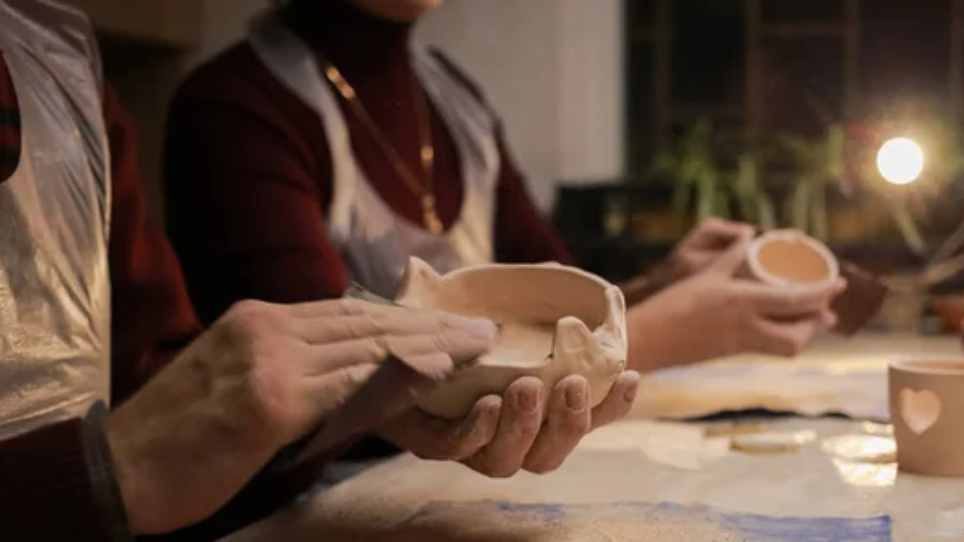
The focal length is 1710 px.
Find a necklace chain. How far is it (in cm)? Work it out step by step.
Pixel: (390, 147)
Opposite edges: (325, 59), (443, 230)
Apparent size = √((443 - 325)² + (230 - 59)²) = 208 px
True size ≈ 19.0 cm
Distance = focal length · true size / apparent size = 1710 · 19.0 / 208 = 156.2 cm
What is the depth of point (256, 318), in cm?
86.3
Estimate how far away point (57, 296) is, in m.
1.00
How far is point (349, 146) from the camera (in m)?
1.48
